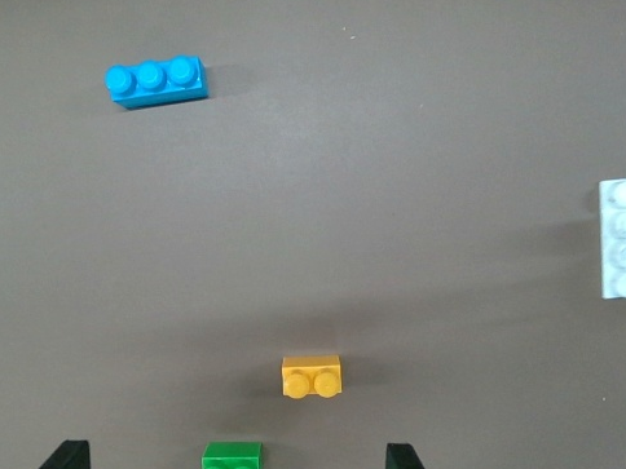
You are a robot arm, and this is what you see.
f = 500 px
Suppose the blue brick at 177,79 is centered in the frame; which way should the camera turn to center the yellow block at 307,375 instead, left or right? -> right
If paper is unrolled rightward across the image from beyond both, which of the yellow block at 307,375 or the blue brick at 177,79 vanishes under it first? -> the blue brick
